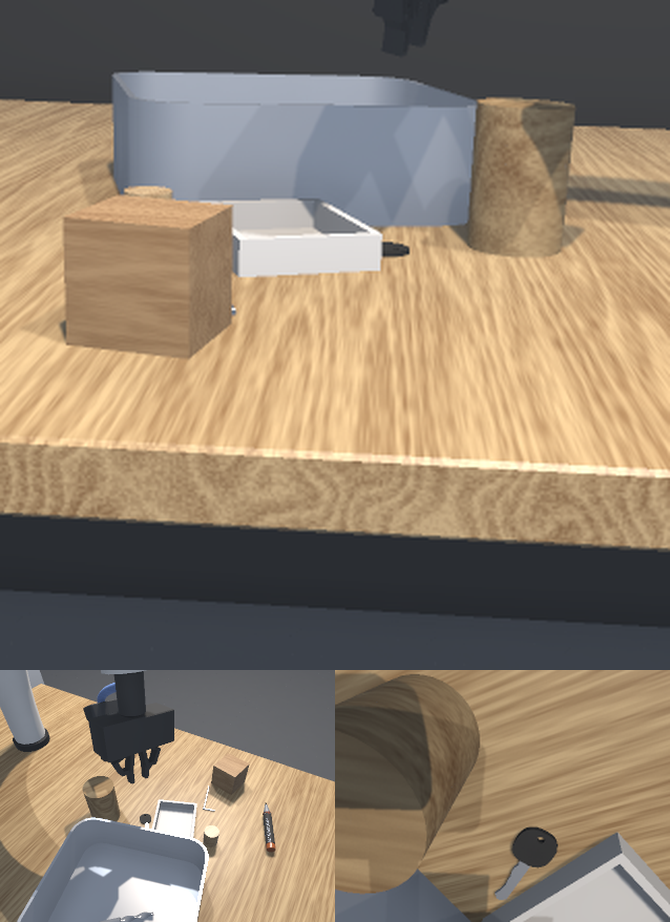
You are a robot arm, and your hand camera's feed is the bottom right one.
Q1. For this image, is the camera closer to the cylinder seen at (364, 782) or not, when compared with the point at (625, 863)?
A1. yes

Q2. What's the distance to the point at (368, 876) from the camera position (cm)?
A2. 12.3 cm

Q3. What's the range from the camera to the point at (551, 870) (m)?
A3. 0.216 m

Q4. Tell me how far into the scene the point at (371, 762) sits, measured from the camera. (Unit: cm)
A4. 10.5 cm

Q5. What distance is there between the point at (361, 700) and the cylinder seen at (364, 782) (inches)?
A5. 1.4 in

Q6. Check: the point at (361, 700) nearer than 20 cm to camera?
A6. yes

